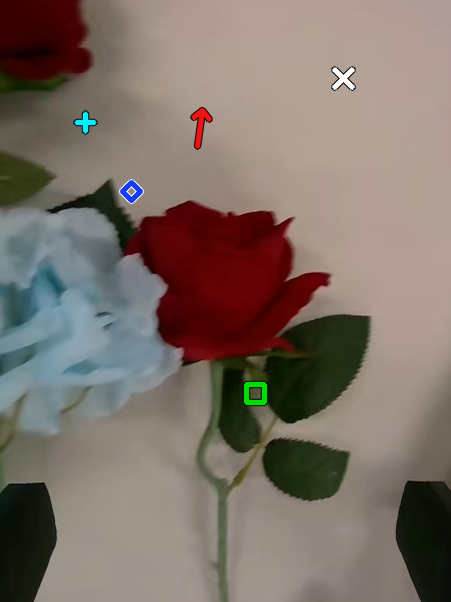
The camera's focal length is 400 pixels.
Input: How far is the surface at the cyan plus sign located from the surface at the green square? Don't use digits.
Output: sixteen centimetres
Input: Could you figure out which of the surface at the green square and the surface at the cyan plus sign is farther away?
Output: the surface at the green square
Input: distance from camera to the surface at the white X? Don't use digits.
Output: nineteen centimetres
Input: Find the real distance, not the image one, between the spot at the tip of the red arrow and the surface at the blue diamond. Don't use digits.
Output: five centimetres
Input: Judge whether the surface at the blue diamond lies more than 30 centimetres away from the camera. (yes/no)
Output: no
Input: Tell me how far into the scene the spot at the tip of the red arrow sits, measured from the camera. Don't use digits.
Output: eighteen centimetres
